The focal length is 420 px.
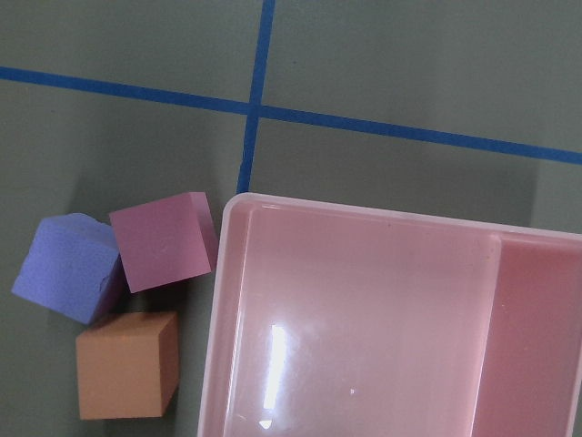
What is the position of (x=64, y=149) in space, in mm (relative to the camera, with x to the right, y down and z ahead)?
(-191, -57, 353)

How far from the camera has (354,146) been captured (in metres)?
0.363

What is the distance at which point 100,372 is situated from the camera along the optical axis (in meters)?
0.309

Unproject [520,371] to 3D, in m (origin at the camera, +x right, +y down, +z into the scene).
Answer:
(0.184, 0.124, 0.336)

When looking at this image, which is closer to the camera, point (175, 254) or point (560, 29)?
point (175, 254)

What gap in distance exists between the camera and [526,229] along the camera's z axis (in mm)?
275

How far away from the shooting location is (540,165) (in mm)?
371

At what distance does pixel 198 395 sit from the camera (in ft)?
1.222

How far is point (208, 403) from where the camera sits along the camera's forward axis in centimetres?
27.2

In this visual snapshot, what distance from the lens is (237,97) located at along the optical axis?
0.356m

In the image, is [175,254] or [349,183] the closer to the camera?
[175,254]

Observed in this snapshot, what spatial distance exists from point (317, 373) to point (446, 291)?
0.446ft

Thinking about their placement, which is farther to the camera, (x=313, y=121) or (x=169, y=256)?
(x=313, y=121)

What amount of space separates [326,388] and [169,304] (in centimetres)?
15.7

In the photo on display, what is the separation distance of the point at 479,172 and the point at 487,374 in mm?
179

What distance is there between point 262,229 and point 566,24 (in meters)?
0.320

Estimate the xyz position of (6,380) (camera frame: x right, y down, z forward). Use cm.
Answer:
(-24.9, 14.3, 36.5)

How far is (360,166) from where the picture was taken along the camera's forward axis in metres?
0.364

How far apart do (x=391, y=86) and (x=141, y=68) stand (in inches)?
8.35

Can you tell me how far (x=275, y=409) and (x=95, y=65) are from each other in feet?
1.095

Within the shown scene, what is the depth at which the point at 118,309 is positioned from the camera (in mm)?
365
